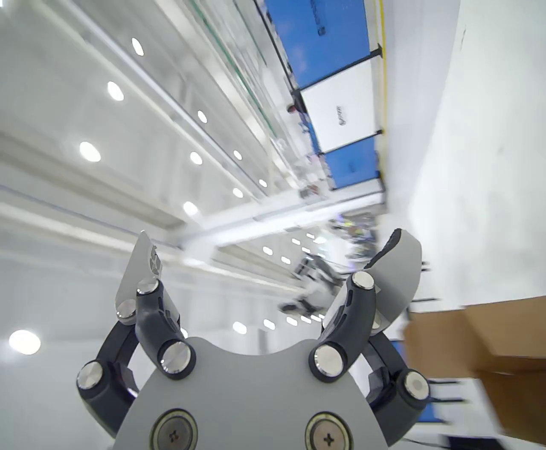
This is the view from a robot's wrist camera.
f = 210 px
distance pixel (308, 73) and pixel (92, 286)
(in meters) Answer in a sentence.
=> I'd say 4.36 metres.
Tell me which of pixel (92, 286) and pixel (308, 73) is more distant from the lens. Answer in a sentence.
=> I'd go with pixel (92, 286).
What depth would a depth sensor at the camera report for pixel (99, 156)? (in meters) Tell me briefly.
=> Looks like 3.14 metres.
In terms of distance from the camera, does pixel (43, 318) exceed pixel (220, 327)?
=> No.
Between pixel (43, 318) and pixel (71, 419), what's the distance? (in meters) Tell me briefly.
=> Just about 1.41 metres.
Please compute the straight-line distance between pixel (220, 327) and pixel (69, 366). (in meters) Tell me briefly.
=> Around 2.31 metres.
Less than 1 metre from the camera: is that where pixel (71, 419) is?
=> No.
